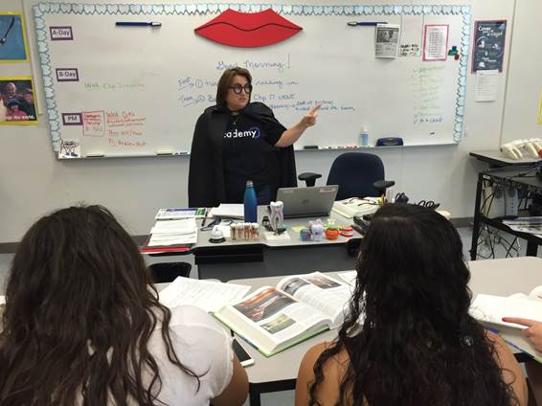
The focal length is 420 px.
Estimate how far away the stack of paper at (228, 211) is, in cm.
251.6
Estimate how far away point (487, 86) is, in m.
4.047
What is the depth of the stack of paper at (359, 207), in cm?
257.2
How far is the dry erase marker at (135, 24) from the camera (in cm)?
347.9
